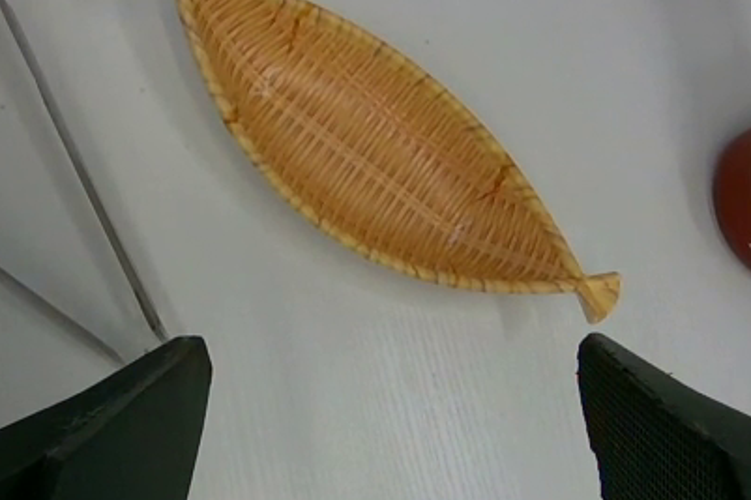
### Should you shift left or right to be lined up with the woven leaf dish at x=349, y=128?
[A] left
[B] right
[A]

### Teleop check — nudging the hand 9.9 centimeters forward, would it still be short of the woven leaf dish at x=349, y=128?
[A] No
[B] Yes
[B]

